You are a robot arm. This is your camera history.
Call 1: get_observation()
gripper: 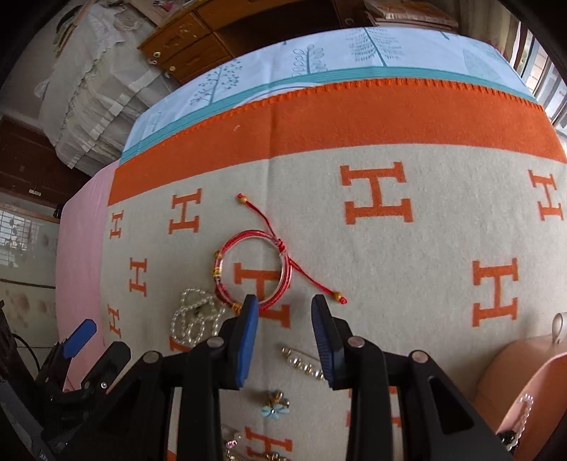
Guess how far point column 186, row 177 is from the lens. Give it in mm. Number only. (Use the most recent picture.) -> 204
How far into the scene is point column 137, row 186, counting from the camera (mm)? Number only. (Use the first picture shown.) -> 249
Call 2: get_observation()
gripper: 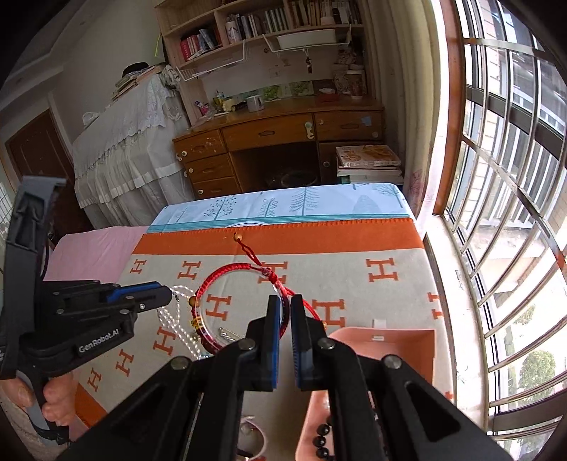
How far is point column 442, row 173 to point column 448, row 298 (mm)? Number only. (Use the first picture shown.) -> 84
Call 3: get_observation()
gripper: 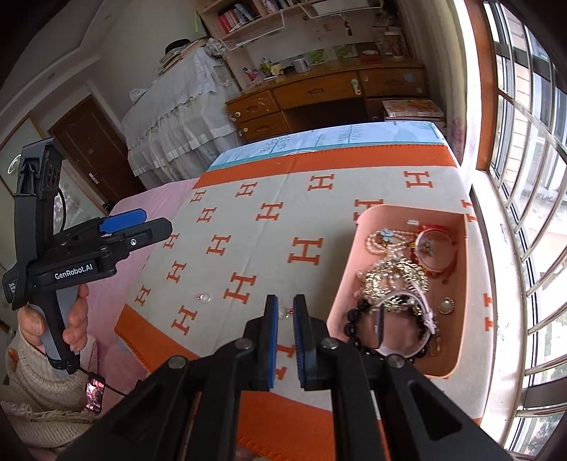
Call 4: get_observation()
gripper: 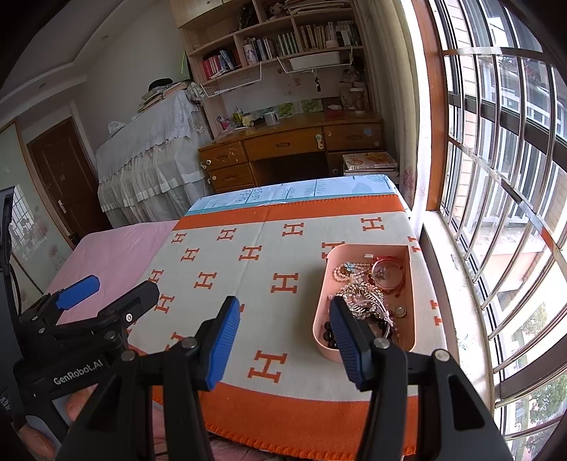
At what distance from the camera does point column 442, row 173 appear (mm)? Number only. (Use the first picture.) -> 116
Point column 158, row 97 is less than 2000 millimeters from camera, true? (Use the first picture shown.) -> Yes.
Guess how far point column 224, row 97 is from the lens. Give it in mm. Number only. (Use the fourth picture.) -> 1464
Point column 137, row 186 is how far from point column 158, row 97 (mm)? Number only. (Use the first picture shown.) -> 1010
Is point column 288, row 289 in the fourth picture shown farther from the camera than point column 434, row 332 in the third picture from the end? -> Yes.
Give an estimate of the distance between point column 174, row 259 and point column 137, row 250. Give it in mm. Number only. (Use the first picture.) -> 81
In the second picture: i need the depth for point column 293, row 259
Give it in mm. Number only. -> 362
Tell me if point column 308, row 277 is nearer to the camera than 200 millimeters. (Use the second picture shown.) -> No.
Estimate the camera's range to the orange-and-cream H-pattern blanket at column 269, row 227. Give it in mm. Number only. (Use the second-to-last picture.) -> 360
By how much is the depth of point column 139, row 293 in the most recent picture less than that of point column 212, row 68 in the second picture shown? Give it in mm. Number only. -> 846
